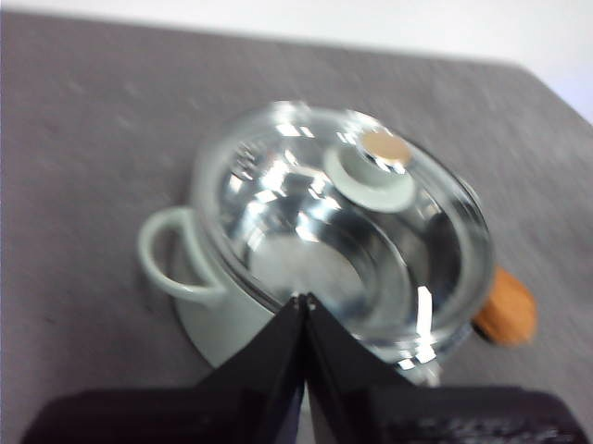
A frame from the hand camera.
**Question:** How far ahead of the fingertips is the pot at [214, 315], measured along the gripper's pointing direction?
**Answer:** Roughly 5.1 inches.

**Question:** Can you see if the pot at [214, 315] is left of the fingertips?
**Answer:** yes

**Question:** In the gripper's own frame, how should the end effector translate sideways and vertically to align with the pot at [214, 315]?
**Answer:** Left 2.4 inches, then down 3.4 inches.

